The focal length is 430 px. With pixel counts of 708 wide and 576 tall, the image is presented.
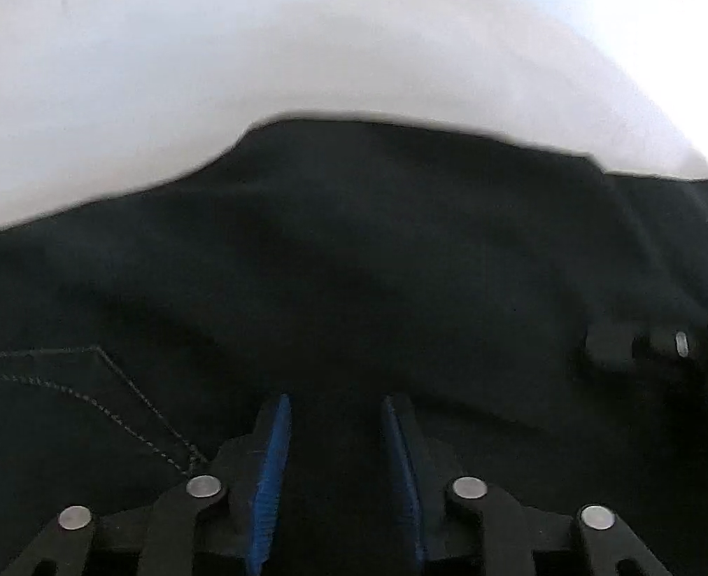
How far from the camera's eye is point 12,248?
0.123 metres

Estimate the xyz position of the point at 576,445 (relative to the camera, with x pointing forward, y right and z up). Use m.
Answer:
(0.130, 0.078, -0.054)

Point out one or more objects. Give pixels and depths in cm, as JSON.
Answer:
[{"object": "pale bed sheet", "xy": [137, 73], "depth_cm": 22.5}, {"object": "stitched pocket", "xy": [18, 397], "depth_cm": 9.8}]

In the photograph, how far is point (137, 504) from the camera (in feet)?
0.304

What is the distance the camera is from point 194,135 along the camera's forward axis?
204mm

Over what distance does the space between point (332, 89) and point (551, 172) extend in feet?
0.456

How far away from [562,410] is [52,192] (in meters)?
0.235

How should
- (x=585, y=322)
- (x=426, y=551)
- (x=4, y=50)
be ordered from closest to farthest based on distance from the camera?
(x=426, y=551) → (x=585, y=322) → (x=4, y=50)

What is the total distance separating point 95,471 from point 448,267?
134 mm

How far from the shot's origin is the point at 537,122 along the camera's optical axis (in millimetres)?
298

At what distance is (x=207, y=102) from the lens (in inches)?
8.66

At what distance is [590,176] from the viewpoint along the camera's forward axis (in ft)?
0.704

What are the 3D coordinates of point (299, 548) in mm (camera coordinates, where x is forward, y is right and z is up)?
(97, -14, -67)

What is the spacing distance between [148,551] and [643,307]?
0.691 feet

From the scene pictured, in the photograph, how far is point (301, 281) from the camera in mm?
141

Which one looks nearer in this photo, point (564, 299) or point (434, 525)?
point (434, 525)

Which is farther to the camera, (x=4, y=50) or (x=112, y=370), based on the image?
(x=4, y=50)

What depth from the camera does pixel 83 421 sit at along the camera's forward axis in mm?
101
